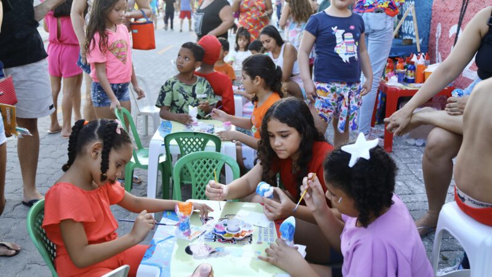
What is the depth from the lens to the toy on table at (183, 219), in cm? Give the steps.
Opposite edges: (185, 202), (185, 236)
Physical span across the view ≈ 17.3 cm
Span in the image = 236 − 202 = 34 px
Focal length ≈ 440 px
Distance = focal length × physical span ÷ span in the image = 440 × 17.3 ÷ 34 = 223.9 cm
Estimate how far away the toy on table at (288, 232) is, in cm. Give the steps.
Opposite edges: (291, 216), (288, 245)
Physical span across the view ≈ 13.8 cm
Span in the image = √((291 − 288)² + (245 − 216)²) = 29 px
Distance = focal length × physical span ÷ span in the image = 440 × 13.8 ÷ 29 = 209.4 cm
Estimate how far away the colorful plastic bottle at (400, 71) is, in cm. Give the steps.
Opposite edges: (399, 57), (400, 82)
Physical span across the view ≈ 32.3 cm
Span in the image = √((400 − 399)² + (82 − 57)²) = 25 px
Distance = focal length × physical span ÷ span in the image = 440 × 32.3 ÷ 25 = 568.5 cm
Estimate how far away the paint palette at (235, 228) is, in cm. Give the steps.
Opposite edges: (213, 229), (252, 229)
Physical span across the view ≈ 20.0 cm
Span in the image = 252 − 213 = 39 px
Distance = focal length × physical span ÷ span in the image = 440 × 20.0 ÷ 39 = 225.6 cm
